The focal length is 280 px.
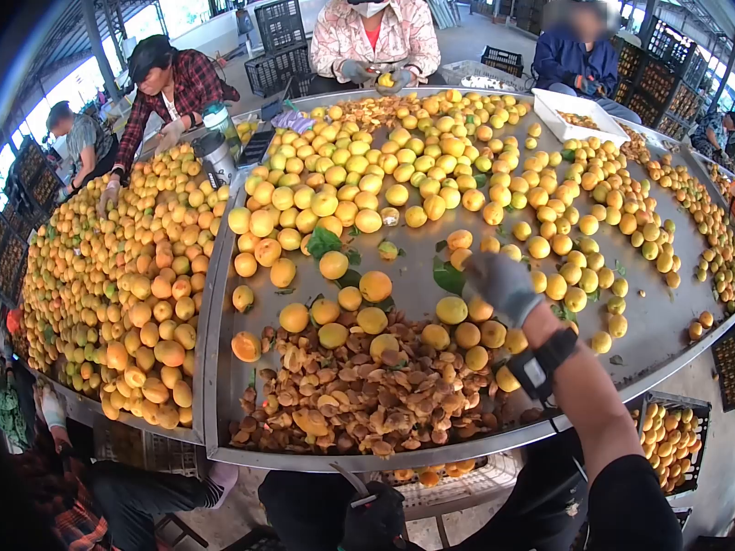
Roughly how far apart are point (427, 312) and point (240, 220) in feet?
1.328

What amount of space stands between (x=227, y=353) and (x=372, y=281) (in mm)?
300

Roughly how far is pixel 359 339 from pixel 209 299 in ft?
0.978

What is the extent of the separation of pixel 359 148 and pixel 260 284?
0.407 meters

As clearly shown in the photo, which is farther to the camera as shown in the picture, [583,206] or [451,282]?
[583,206]

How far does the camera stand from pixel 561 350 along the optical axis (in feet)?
0.889

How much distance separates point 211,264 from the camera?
51.7 cm

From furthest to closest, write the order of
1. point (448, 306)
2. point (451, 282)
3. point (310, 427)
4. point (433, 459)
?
1. point (451, 282)
2. point (448, 306)
3. point (310, 427)
4. point (433, 459)

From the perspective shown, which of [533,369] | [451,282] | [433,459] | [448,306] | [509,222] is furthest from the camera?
[509,222]

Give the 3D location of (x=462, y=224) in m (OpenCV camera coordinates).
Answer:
(0.212, -0.115, 0.604)

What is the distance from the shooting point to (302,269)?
574mm

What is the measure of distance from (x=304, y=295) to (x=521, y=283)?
15.02 inches

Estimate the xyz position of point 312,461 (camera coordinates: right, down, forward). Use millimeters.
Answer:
(-88, 267, 341)

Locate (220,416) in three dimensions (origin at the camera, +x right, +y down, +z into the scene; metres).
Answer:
(-0.257, 0.235, 0.390)

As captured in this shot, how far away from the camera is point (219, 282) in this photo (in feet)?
1.620

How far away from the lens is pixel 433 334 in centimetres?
42.5

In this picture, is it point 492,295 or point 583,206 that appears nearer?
point 492,295

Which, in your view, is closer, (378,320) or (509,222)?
(378,320)

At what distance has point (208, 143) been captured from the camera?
524 millimetres

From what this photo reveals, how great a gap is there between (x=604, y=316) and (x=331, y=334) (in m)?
0.552

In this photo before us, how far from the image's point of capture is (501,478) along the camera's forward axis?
481 millimetres

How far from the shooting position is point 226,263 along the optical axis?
20.20 inches

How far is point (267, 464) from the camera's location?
0.341m
